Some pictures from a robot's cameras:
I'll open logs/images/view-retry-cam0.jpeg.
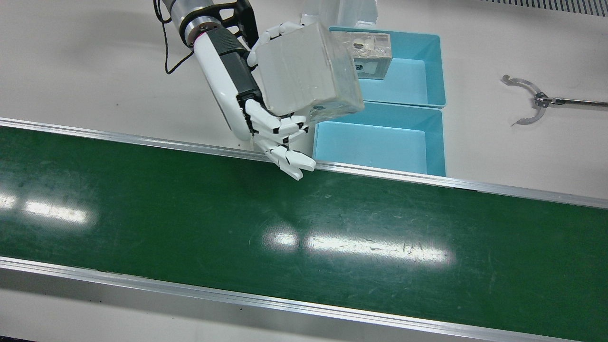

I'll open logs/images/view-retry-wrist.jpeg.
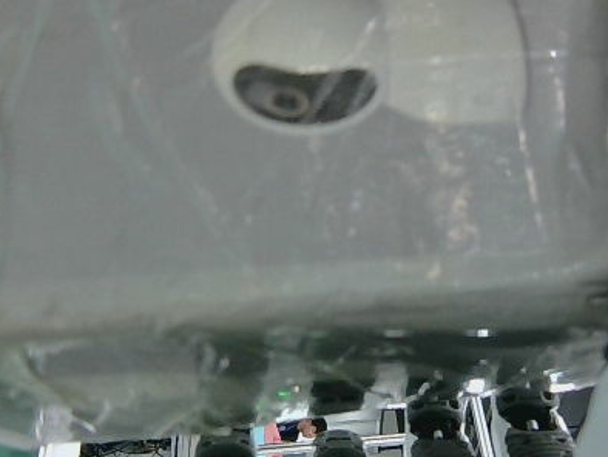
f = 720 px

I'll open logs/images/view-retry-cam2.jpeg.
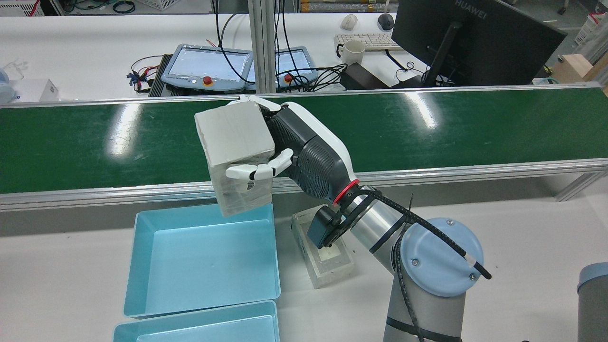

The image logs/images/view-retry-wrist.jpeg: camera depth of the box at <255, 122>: 5 inches
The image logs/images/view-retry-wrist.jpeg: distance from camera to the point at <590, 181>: 4 inches
